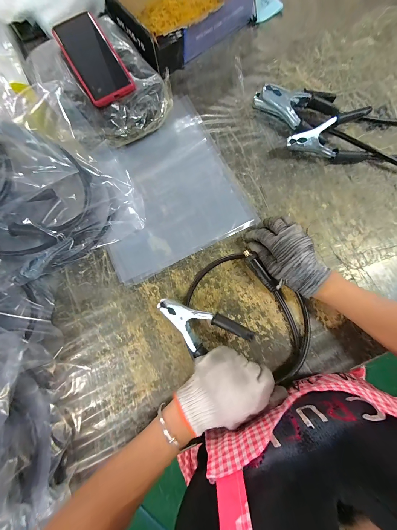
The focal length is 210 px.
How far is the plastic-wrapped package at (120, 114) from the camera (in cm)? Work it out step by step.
Opposite edges: (52, 39), (151, 133)
True size ≈ 25.5 cm
Size in pixels = sqrt((151 - 52)^2 + (133 - 39)^2) = 137 px
Depth = focal length * true size / size in pixels = 210 * 25.5 / 137 = 39.1 cm
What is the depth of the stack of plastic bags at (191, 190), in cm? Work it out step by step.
Opposite edges: (107, 251), (236, 178)
True size ≈ 27.5 cm
Size in pixels = sqrt((236 - 107)^2 + (251 - 178)^2) = 148 px
Depth = focal length * true size / size in pixels = 210 * 27.5 / 148 = 39.0 cm
